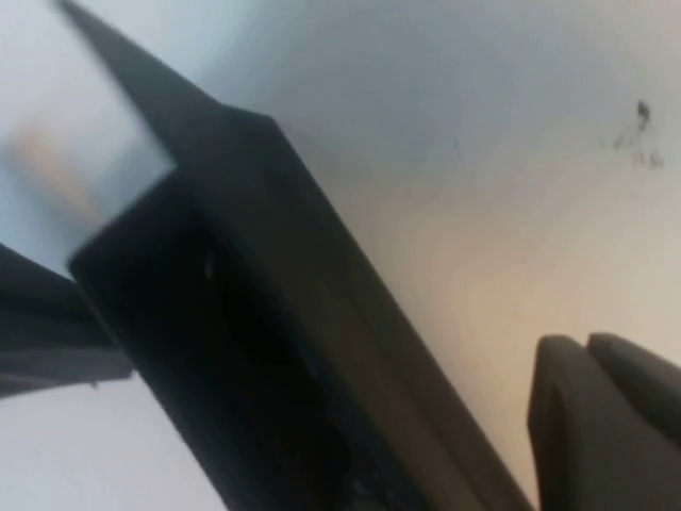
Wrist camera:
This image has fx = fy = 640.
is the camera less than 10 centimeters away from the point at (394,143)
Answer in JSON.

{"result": false}

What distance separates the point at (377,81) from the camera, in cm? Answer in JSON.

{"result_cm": 19.9}

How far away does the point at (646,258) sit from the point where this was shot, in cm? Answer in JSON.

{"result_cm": 18.0}

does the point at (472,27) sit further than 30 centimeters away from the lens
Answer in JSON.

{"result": false}

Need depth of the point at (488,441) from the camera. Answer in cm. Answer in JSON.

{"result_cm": 20.1}

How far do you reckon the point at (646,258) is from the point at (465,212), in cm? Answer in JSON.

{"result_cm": 5.1}

